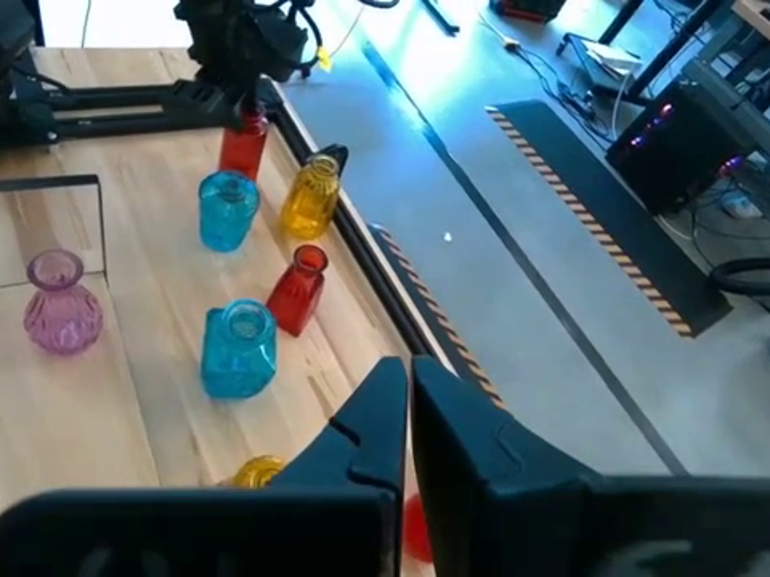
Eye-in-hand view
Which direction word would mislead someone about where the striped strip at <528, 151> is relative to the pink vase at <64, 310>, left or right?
Left
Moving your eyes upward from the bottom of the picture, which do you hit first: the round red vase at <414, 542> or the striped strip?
The round red vase
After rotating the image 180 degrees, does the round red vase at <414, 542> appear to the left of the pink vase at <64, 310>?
Yes
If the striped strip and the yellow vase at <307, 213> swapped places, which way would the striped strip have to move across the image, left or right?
Left
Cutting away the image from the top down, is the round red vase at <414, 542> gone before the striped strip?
No
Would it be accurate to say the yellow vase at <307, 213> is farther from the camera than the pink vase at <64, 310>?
Yes
